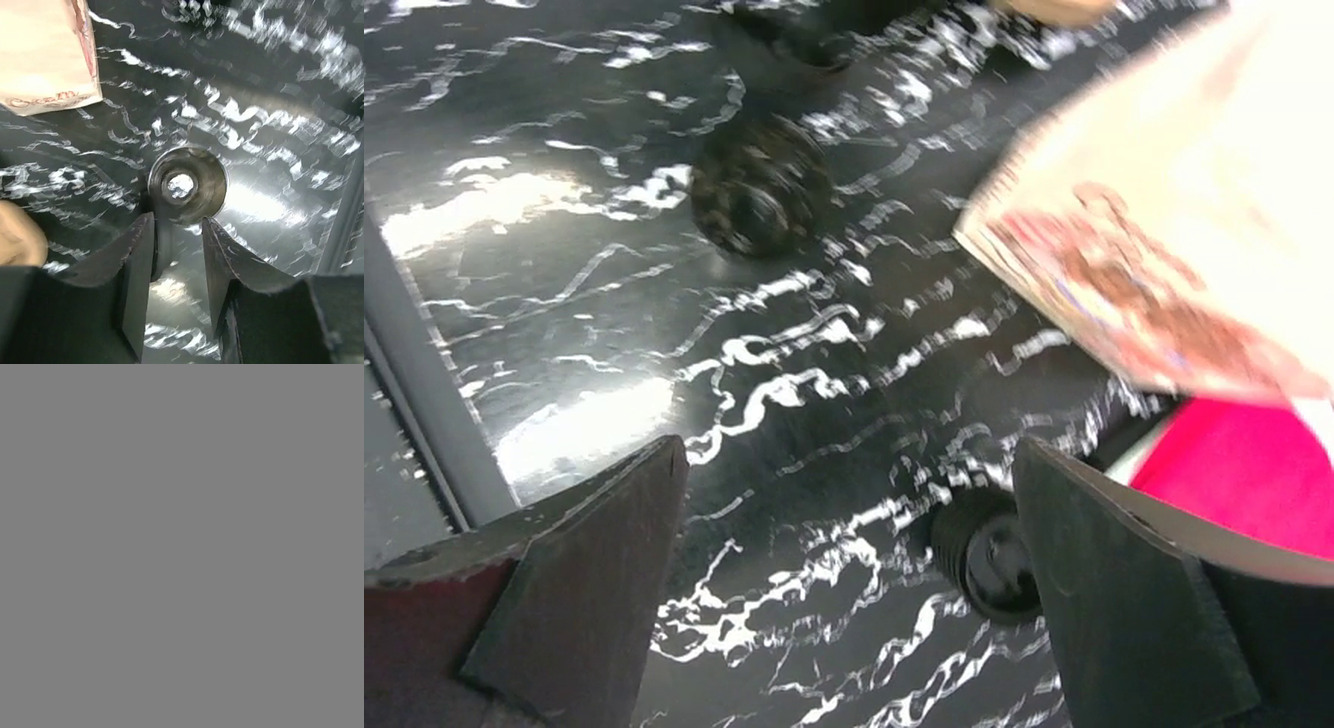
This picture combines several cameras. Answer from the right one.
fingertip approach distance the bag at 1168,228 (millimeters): 155
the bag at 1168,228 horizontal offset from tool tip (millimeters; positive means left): -154
